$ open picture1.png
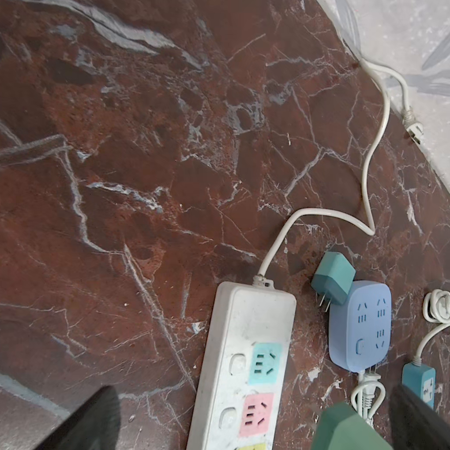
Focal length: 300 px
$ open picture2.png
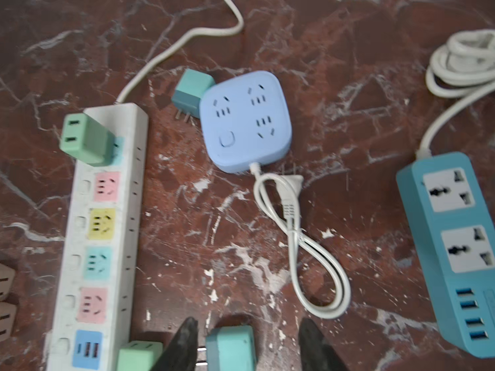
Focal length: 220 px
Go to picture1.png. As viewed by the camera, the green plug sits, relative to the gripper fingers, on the right.
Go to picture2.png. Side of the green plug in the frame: left.
